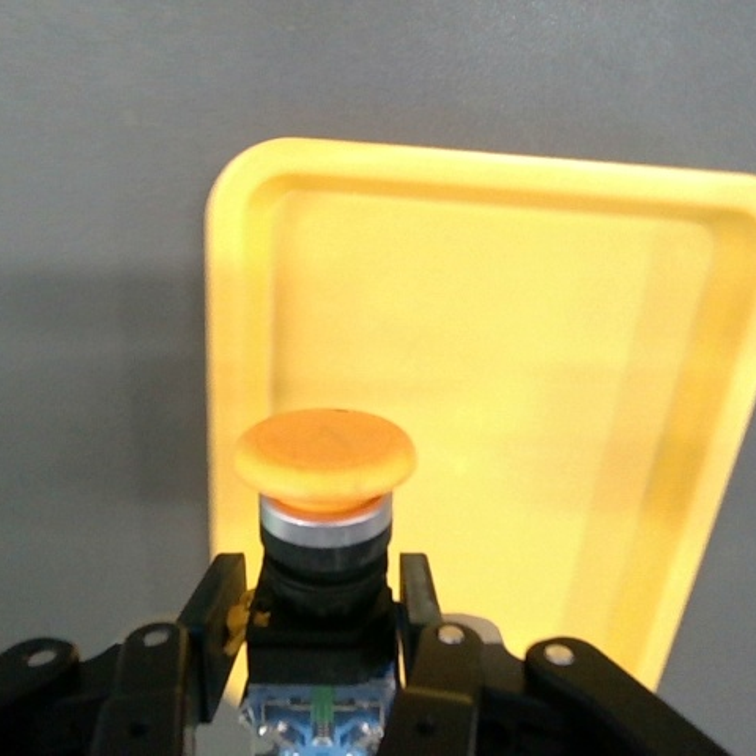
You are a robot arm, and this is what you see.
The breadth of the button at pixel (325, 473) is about 39mm.
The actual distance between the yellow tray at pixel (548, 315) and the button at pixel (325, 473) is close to 221mm.
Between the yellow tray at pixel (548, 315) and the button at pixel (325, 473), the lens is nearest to the button.
